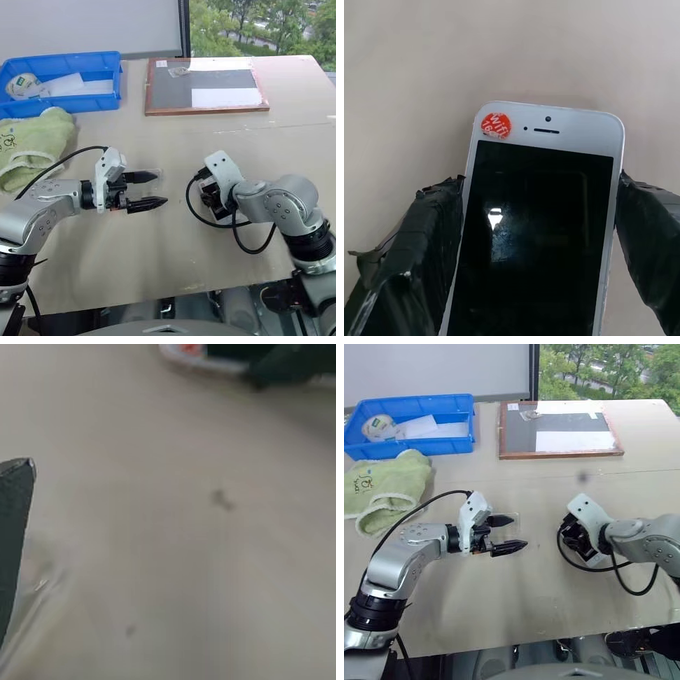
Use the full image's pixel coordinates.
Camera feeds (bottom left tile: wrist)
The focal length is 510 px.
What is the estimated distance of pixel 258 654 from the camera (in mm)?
136

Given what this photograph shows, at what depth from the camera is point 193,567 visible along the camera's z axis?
145 mm

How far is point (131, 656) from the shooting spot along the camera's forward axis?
0.415 feet

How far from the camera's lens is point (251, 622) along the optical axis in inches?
5.54

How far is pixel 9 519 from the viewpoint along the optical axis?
8.8 cm

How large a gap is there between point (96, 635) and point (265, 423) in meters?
0.101

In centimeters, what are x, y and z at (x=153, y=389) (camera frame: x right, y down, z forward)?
(-0.5, -4.3, 17.8)

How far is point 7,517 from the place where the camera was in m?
0.087

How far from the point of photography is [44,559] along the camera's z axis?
131 millimetres

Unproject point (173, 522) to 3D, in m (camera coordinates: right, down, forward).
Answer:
(0.002, 0.003, 0.151)

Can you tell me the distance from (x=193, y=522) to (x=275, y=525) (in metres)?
0.027

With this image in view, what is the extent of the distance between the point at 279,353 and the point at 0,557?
0.440 ft

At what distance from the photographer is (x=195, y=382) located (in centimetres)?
18.7

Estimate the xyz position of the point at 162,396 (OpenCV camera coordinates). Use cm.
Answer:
(-0.2, -4.1, 17.8)

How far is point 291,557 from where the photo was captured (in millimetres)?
156

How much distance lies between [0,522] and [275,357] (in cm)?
13.1
